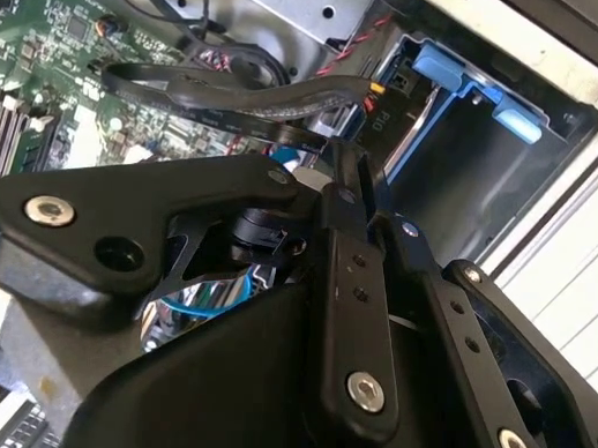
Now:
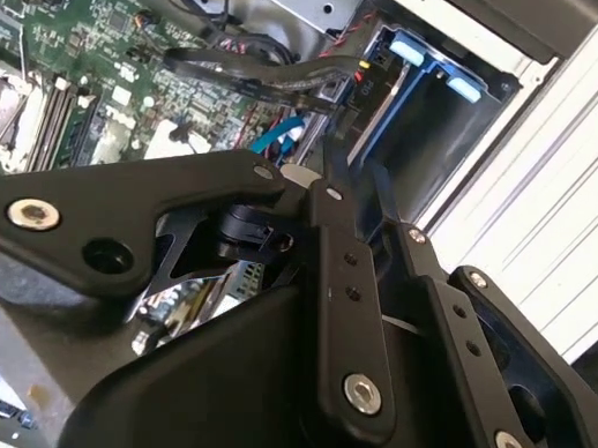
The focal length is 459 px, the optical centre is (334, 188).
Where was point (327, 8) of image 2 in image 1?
[327, 12]
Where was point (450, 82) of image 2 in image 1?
[499, 115]
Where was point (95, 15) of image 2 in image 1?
[50, 21]
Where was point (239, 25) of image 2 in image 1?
[223, 34]
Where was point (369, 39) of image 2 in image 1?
[384, 54]
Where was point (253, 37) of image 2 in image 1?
[239, 47]
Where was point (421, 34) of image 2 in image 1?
[456, 47]
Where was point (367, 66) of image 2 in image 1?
[381, 90]
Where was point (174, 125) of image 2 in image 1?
[147, 151]
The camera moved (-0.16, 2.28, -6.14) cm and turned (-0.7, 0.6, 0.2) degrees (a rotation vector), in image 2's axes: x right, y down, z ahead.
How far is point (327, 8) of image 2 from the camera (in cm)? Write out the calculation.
Same point in image 1: (327, 12)
Lens distortion: small
With the camera's turn undone = (327, 12) rotated by (0.7, -0.6, -0.2) degrees = (322, 6)
Shift in x = 322 - 327 = -5 px, too small to triangulate
Depth ~ 25.9 cm
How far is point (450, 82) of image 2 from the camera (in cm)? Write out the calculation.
Same point in image 1: (499, 115)
Lens distortion: small
With the camera's turn undone = (499, 115) rotated by (0.7, -0.6, -0.2) degrees = (494, 109)
Shift in x = 494 - 450 = 44 px
Pixels from centre = 494 - 334 = 160 px
Depth = (focal length * move right - pixels from centre * move ahead) / shift = (459 * (-0.16) - 160 * (-6.14)) / 44 = (-73.44 - (-982.4)) / 44 = 908.96 / 44 = 20.7 cm
